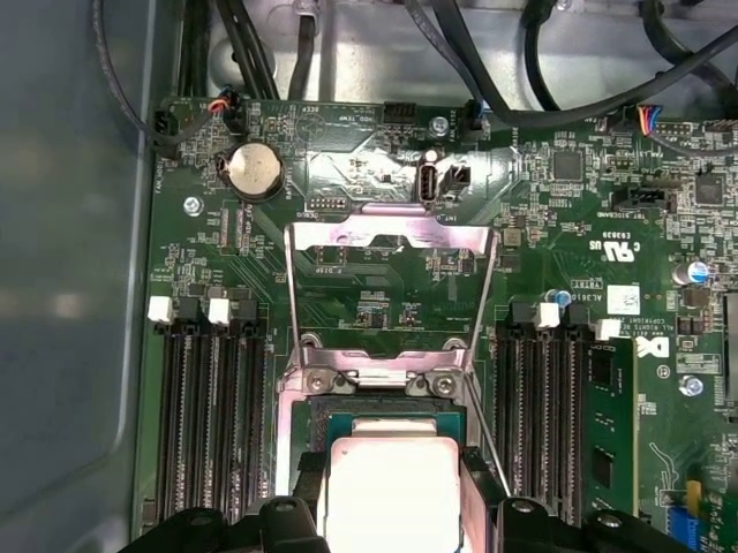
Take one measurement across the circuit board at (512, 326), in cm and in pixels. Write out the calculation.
Real span ≈ 20.7 cm
Opposite edges: (182, 316), (729, 333)
Apparent span = √((729 - 182)² + (333 - 316)²) = 547 px
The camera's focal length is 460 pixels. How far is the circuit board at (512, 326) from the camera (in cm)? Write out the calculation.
Depth = focal length · real span / apparent span = 460 · 20.7 / 547 = 17.4 cm
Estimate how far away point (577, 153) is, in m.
0.181
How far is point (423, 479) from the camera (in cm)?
14.5
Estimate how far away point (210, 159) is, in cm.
17.8
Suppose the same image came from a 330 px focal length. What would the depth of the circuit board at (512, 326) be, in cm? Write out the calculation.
Depth = focal length · real span / apparent span = 330 · 20.7 / 547 = 12.5 cm
